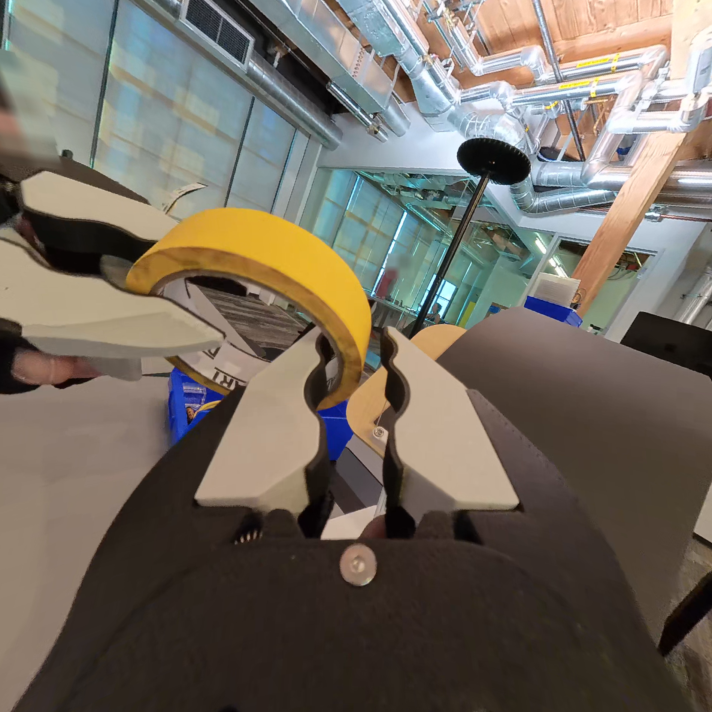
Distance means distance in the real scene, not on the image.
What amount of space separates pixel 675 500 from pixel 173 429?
585 millimetres

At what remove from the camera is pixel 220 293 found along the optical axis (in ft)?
15.21

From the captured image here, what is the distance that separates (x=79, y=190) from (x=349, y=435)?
0.49 m

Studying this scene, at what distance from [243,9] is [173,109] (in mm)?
1360

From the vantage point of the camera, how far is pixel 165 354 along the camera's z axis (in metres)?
0.11

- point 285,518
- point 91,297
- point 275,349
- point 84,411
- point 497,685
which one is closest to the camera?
point 497,685

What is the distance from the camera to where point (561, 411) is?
0.36 m

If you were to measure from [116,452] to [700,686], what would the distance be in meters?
2.51

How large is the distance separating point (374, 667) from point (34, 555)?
0.39m

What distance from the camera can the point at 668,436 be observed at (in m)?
0.32

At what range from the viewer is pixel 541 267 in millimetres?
3607

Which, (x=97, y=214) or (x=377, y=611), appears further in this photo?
(x=97, y=214)

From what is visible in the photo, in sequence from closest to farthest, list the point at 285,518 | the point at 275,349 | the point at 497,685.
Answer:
the point at 497,685, the point at 285,518, the point at 275,349

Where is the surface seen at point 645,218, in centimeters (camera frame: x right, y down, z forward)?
(284.1, -134.2, 296.4)

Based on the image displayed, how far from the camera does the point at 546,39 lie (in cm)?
207.2

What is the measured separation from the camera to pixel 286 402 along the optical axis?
0.09 m

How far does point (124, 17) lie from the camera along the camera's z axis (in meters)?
3.27

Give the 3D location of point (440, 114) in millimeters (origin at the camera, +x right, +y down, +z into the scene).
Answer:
(827, -2363, 2968)

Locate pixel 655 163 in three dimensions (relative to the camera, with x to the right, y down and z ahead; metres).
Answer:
(1.983, -1.273, 2.007)

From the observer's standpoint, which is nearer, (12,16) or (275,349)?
(275,349)

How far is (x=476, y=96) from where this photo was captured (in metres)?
2.60

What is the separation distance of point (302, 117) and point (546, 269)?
375.4 cm
